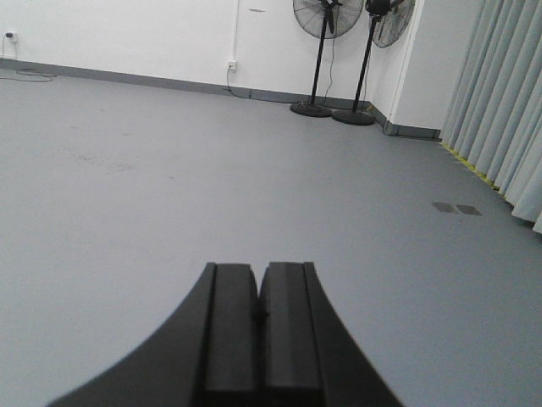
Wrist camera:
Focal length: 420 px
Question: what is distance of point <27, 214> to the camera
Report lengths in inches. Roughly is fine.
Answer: 70 in

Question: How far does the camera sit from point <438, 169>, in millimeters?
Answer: 2820 mm

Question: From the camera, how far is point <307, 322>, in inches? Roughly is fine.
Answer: 4 in

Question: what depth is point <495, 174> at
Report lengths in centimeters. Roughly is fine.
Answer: 261 cm

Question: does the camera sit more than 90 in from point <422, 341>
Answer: nope

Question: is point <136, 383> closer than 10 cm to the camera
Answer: yep

